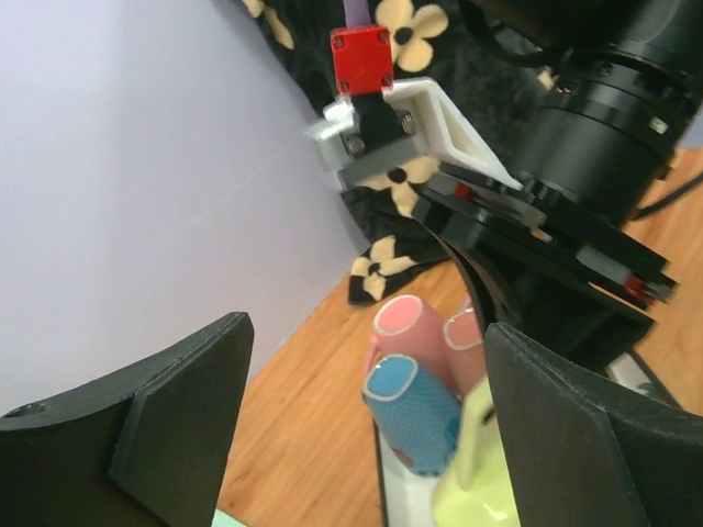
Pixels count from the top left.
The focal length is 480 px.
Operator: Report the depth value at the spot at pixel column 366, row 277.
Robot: Roughly 75.6 cm.
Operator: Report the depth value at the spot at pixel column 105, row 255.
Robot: Roughly 60.3 cm.
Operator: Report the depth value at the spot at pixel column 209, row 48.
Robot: Roughly 66.6 cm.
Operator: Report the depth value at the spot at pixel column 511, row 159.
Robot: Roughly 20.5 cm.
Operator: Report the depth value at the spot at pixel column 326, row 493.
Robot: Roughly 49.5 cm.
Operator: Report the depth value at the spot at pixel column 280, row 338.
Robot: Roughly 76.2 cm.
